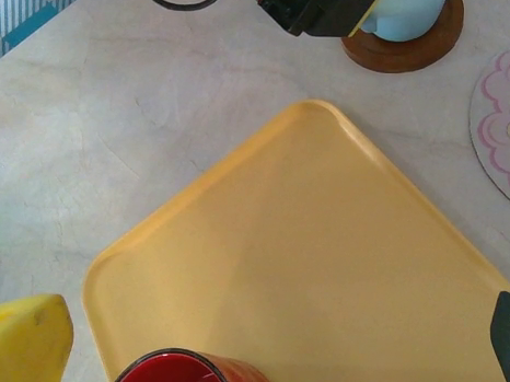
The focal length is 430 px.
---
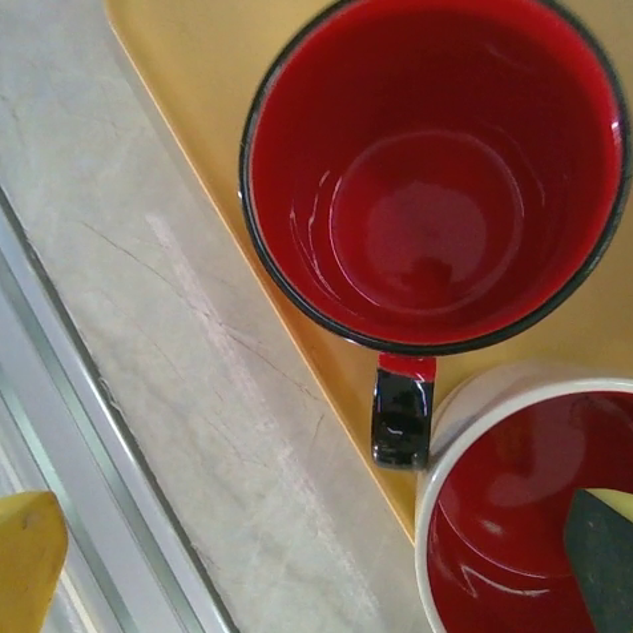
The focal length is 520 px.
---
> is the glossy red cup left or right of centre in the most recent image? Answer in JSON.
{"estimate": "right"}
